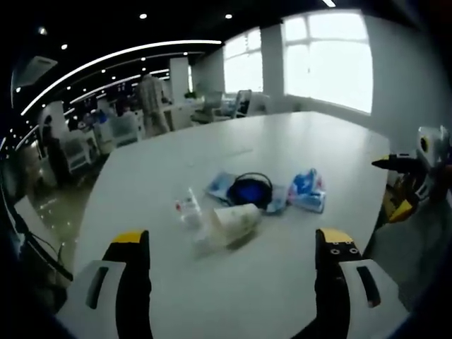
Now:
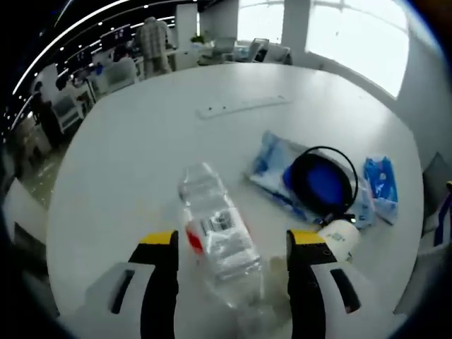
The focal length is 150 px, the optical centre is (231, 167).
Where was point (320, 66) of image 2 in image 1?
[296, 107]
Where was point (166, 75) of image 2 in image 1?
[163, 135]
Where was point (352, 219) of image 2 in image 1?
[267, 209]
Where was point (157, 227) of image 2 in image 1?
[164, 215]
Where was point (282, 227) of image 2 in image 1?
[223, 213]
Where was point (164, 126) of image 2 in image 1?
[167, 172]
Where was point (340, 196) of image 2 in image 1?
[261, 198]
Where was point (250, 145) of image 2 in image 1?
[214, 179]
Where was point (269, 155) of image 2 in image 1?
[220, 181]
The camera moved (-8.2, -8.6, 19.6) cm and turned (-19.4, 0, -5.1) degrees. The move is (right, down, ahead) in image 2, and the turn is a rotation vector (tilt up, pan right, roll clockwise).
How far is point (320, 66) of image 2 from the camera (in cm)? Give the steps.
In image 1: (296, 107)
Lens distortion: too large to triangulate
Estimated depth ≈ 174.9 cm
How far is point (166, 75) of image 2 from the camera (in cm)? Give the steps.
In image 1: (163, 135)
Lens distortion: too large to triangulate
Estimated depth ≈ 62.4 cm
